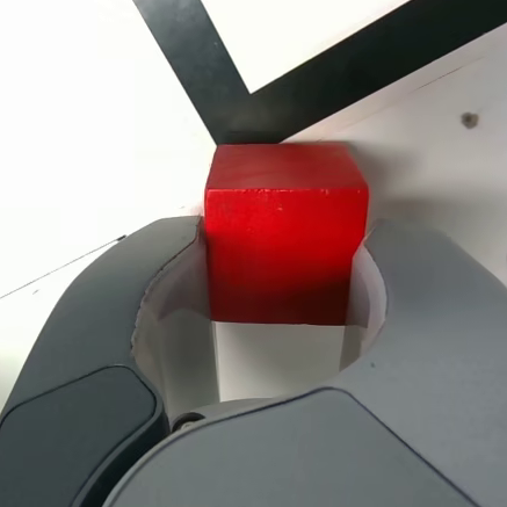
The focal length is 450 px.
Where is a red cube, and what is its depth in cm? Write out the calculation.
Pixel: (284, 204)
Endpoints: (207, 234), (363, 234)
Size in the image = 363 − 207 = 156 px
Actual size ≈ 3.7 cm
Distance from the camera = focal length × actual size ÷ size in the image = 450 × 3.7 ÷ 156 = 10.7 cm
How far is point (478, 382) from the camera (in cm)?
6.2
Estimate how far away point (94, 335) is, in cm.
8.3
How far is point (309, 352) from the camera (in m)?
0.19
